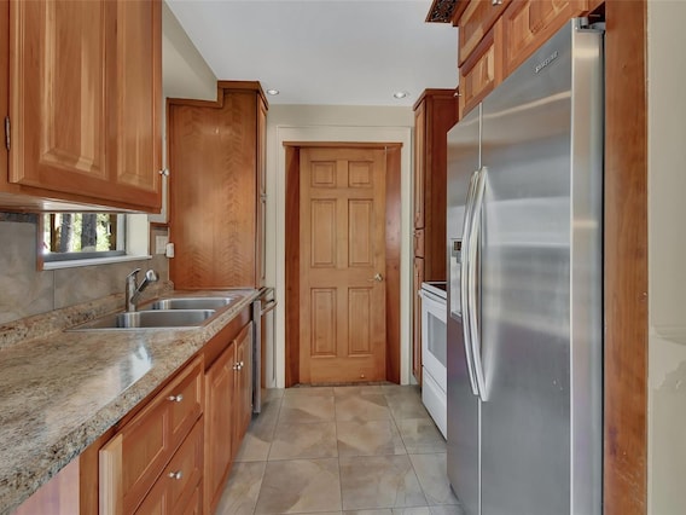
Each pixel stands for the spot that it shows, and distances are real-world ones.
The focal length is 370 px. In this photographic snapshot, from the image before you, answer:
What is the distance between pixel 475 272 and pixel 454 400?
2.32 feet

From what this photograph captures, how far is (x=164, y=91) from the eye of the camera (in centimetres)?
251

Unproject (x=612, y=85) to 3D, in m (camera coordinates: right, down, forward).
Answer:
(0.63, -0.40, 0.85)

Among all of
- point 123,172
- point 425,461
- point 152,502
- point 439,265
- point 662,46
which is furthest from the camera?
point 439,265

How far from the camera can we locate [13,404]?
77 cm

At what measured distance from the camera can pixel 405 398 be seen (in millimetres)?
2993

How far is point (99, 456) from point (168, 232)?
2091 mm

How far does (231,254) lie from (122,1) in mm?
1712

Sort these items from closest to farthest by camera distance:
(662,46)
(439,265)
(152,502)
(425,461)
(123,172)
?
(662,46) < (152,502) < (123,172) < (425,461) < (439,265)

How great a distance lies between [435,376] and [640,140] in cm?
194

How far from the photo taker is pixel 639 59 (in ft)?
2.58

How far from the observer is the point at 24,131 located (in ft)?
2.71

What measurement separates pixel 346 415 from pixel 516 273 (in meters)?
2.02

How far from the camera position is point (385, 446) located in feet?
7.48

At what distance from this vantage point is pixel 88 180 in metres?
1.06

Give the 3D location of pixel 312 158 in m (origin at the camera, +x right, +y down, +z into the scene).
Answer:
(-0.27, -0.87, 3.32)

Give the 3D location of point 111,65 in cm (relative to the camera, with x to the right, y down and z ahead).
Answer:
(-70, -58, 117)

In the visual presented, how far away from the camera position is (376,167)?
333 centimetres

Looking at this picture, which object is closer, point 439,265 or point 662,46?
point 662,46

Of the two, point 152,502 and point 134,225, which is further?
point 134,225

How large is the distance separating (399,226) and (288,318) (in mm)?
1269

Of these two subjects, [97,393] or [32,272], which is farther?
[32,272]

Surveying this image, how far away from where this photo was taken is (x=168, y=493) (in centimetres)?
111
